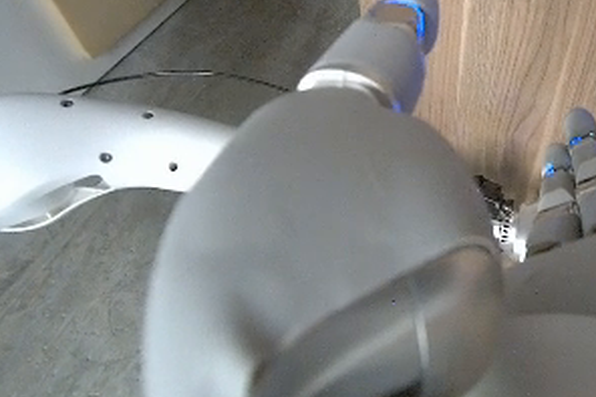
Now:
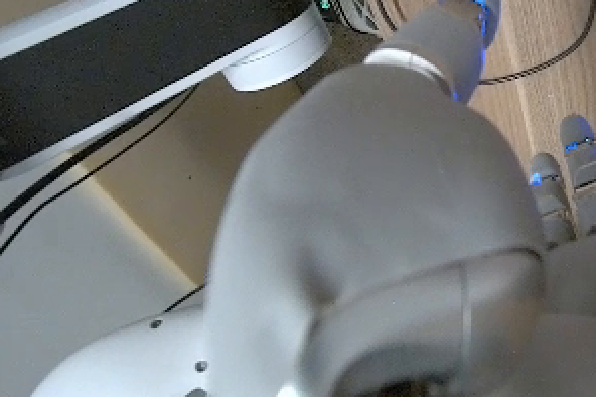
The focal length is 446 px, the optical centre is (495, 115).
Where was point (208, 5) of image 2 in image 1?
out of view
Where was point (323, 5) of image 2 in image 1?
out of view
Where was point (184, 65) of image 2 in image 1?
out of view
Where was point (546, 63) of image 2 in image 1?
out of view
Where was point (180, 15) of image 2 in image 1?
out of view
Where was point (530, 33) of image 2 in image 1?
out of view
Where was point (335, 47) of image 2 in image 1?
out of view
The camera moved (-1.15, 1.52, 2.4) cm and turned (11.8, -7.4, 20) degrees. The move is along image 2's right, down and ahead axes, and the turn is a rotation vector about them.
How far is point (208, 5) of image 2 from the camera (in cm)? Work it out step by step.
In image 1: out of view, so can't triangulate
Depth ~ 53.2 cm
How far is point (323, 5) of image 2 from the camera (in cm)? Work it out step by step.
In image 1: out of view, so can't triangulate
Depth ~ 111.8 cm
